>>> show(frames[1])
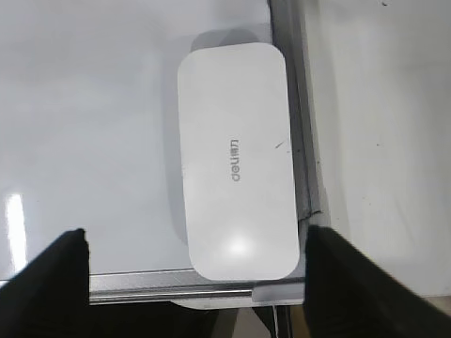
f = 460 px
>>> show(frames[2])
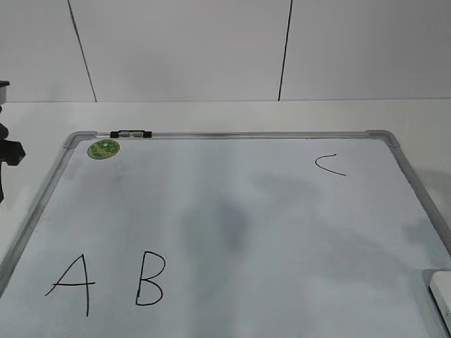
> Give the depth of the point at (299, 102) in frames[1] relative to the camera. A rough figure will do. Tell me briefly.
Close to 11 inches.
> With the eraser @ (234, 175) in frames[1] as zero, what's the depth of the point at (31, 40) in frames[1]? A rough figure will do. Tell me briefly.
2 inches behind.
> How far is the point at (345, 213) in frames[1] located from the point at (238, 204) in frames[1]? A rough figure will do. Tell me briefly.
Somewhere around 3 inches.
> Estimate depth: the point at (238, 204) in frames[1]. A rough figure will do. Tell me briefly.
Maybe 10 inches.
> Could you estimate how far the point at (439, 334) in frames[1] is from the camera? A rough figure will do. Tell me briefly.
Looks like 3 inches.
